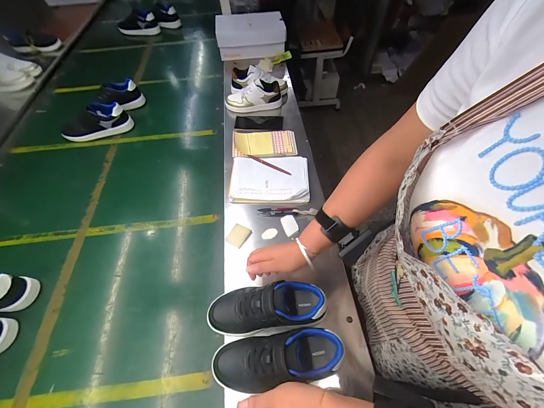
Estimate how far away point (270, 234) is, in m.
0.582
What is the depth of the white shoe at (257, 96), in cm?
83.6
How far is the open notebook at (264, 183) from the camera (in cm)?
66.5
